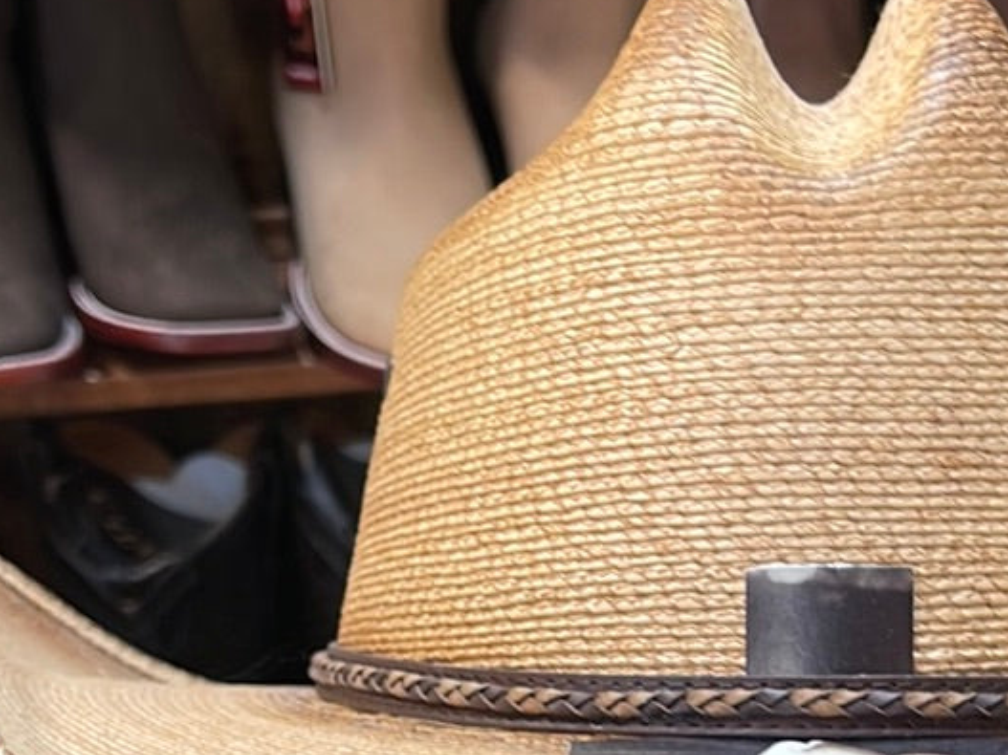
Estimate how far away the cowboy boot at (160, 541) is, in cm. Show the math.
Edge pixels: (41, 536), (287, 536)
Actual span ~ 17.2 cm
Span in pixels = 287 - 41 = 246 px
Focal length ~ 1830 px
Distance = focal length * actual span / span in pixels = 1830 * 17.2 / 246 = 128.0 cm
